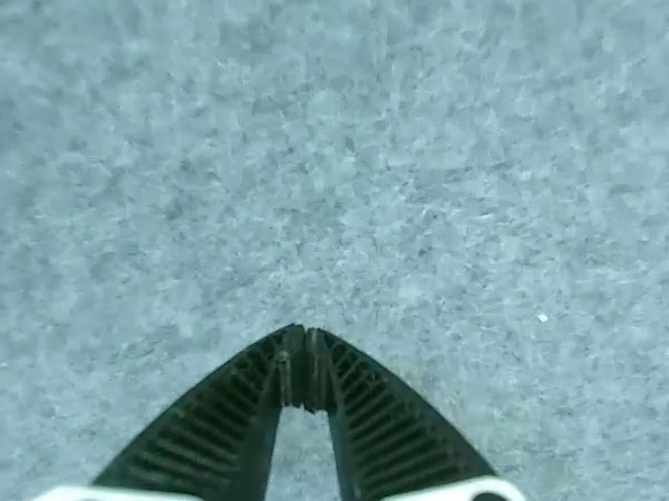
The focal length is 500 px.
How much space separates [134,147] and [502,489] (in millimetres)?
111

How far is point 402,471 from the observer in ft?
0.28

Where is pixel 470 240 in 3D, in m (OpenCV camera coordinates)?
(0.036, -0.003, 0.134)

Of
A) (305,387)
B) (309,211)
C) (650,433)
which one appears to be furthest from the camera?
(650,433)

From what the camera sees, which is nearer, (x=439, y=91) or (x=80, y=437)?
(x=439, y=91)

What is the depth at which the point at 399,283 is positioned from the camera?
0.459 feet

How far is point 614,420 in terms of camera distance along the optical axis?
0.15 meters

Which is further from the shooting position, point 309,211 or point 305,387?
point 309,211

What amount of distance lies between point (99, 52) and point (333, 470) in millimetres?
135

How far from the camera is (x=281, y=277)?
140mm

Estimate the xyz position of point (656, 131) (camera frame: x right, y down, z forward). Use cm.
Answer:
(7.9, -2.9, 12.4)

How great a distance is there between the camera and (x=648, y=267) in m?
0.14

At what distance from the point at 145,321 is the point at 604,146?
0.13 meters

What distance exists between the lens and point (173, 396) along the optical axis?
154 mm

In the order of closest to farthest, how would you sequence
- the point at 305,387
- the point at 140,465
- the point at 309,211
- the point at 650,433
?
the point at 140,465 < the point at 305,387 < the point at 309,211 < the point at 650,433

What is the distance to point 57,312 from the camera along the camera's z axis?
0.14m

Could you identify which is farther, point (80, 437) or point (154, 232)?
point (80, 437)

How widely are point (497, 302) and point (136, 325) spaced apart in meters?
0.10

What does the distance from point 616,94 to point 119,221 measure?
12.9 centimetres

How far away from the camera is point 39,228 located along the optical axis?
136 millimetres

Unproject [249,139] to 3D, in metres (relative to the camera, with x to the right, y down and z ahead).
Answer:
(-0.021, -0.028, 0.127)

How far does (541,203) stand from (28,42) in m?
0.13

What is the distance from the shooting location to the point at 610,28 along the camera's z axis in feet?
0.39
